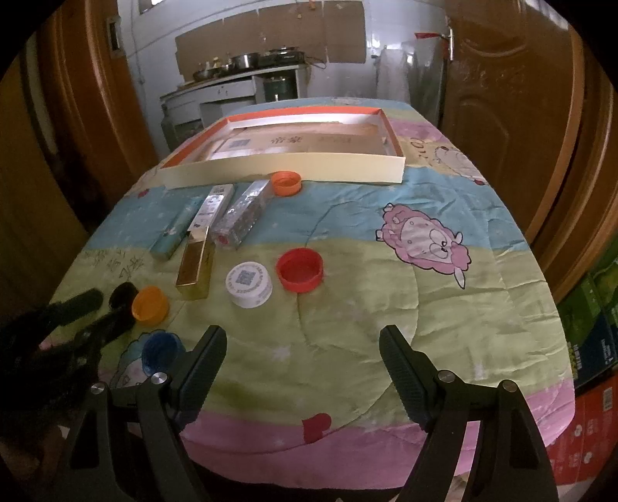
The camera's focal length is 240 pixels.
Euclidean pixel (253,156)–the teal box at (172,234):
11.4 centimetres
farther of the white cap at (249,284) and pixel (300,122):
pixel (300,122)
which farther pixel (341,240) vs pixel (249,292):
pixel (341,240)
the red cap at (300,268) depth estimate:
15.8 centimetres
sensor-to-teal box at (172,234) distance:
19.7 centimetres
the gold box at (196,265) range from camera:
15.6 centimetres
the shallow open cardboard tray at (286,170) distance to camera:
23.7 centimetres
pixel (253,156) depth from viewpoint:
22.9 centimetres
